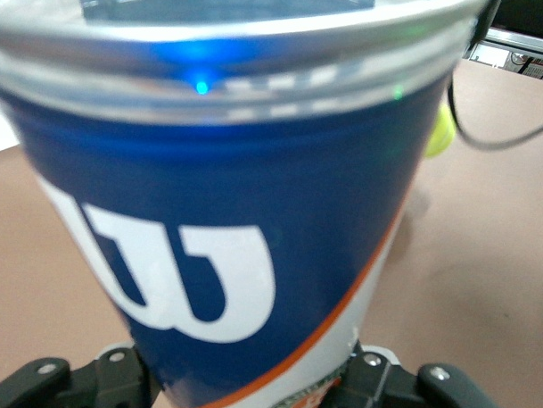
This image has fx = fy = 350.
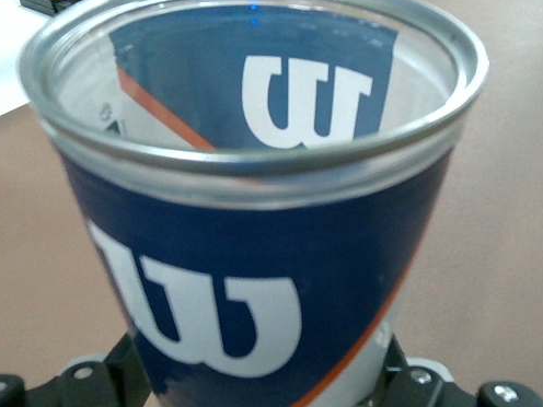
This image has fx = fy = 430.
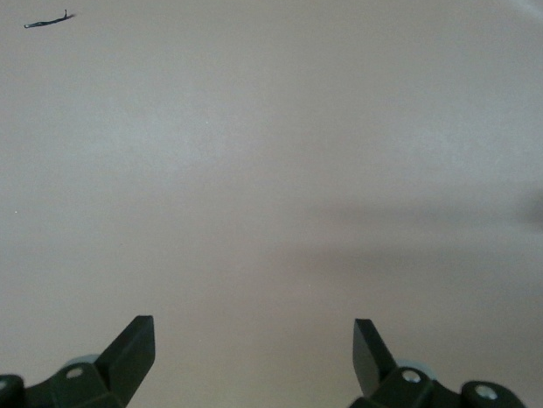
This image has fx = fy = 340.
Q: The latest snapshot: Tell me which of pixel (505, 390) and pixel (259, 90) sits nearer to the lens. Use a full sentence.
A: Of pixel (505, 390) and pixel (259, 90), the lower depth value goes to pixel (505, 390).
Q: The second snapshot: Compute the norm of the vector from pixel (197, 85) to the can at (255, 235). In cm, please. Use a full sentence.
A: The distance of pixel (197, 85) from the can at (255, 235) is about 7.7 cm.
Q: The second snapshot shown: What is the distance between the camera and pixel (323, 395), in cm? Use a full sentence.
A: From the lens, pixel (323, 395) is about 9.6 cm away.
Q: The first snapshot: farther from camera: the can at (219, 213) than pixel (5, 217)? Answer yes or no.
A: no
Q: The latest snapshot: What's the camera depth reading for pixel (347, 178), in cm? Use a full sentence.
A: Pixel (347, 178) is at a depth of 61.2 cm.
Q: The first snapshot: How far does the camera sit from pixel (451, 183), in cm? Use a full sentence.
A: The range from the camera to pixel (451, 183) is 47.1 cm.
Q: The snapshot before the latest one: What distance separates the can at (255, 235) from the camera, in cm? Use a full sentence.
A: The depth of the can at (255, 235) is 6.9 cm.
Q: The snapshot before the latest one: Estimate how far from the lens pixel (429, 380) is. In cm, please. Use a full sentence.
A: The range from the camera to pixel (429, 380) is 10.9 cm.
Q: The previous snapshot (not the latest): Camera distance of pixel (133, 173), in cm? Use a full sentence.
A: The estimated depth of pixel (133, 173) from the camera is 6.6 cm.
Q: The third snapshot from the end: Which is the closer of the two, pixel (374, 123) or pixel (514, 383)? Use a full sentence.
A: For pixel (374, 123) versus pixel (514, 383), closer to the camera is pixel (374, 123).
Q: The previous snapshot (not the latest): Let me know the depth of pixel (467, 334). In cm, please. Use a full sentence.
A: The picture puts pixel (467, 334) at a depth of 25.8 cm.
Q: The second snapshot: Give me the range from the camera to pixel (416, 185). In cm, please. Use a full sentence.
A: The depth of pixel (416, 185) is 7.4 cm.
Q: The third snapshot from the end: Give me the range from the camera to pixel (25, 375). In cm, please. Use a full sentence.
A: In camera coordinates, pixel (25, 375) has a depth of 10.2 cm.
